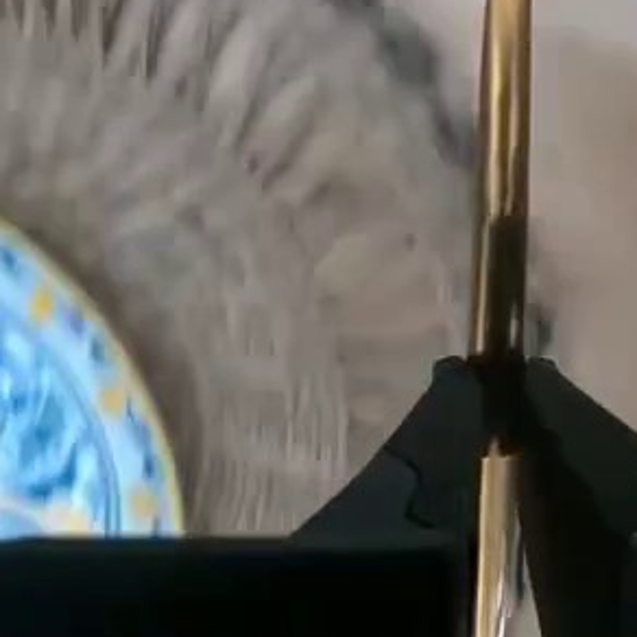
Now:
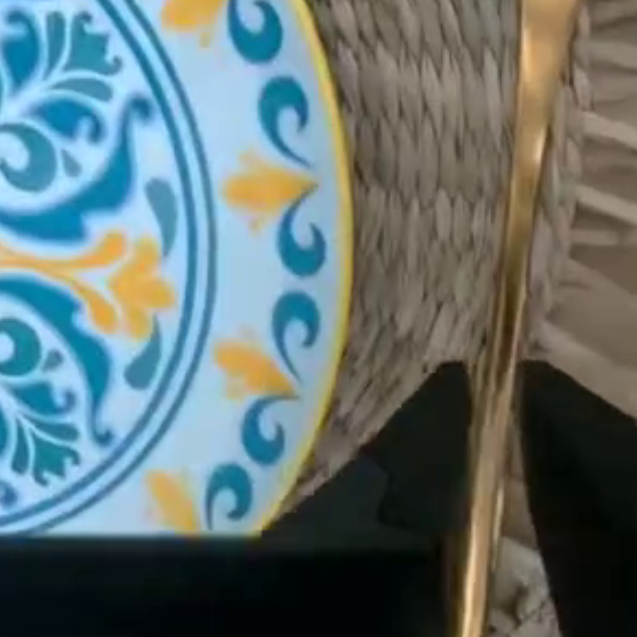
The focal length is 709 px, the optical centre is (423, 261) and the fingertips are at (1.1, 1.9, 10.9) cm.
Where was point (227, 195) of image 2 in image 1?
[127, 500]
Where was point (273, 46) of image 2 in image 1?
[149, 440]
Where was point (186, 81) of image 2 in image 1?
[108, 439]
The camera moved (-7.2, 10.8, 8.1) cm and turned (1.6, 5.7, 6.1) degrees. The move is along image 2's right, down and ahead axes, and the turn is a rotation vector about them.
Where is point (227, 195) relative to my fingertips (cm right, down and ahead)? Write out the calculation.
Match in image 1: (127, 500)
Lens distortion: small
Without the rotation = (127, 500) rotated by (-1.6, -5.7, -6.1) degrees = (67, 570)
Shift in y = 570 - 195 = 375 px
Pixels from centre = 570 - 261 = 309 px
Depth = (focal length * move down - pixels from centre * move ahead) / shift = (709 * 10.8 - 309 * 8.1) / 375 = (7657.2 - 2502.9) / 375 = 5154.3 / 375 = 13.7 cm
Right of the camera = (x - centre x) * depth / focal length = (227 - 423) * 13.7 / 709 = -3.8 cm
Down from the camera = (y - centre y) * depth / focal length = (195 - 261) * 13.7 / 709 = -1.3 cm
Offset = (right, down, depth) - fingertips = (-3.8, -1.3, 13.7) - (1.1, 1.9, 10.9) = (-4.9, -3.2, 2.8) cm
If I closed now, would that point be between the fingertips? no
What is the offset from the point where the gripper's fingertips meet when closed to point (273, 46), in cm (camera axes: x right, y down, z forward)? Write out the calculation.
Match in image 1: (149, 440)
Lens distortion: small
Without the rotation = (149, 440) rotated by (-1.6, -5.7, -6.1) degrees = (85, 503)
Shift in y = 503 - 46 = 457 px
Pixels from centre = 503 - 261 = 242 px
Depth = (focal length * move down - pixels from centre * move ahead) / shift = (709 * 10.8 - 242 * 8.1) / 457 = (7657.2 - 1960.2) / 457 = 5697 / 457 = 12.5 cm
Right of the camera = (x - centre x) * depth / focal length = (273 - 423) * 12.5 / 709 = -2.6 cm
Down from the camera = (y - centre y) * depth / focal length = (46 - 261) * 12.5 / 709 = -3.8 cm
Offset = (right, down, depth) - fingertips = (-2.6, -3.8, 12.5) - (1.1, 1.9, 10.9) = (-3.7, -5.7, 1.6) cm
If I closed now, would that point be between the fingertips? no
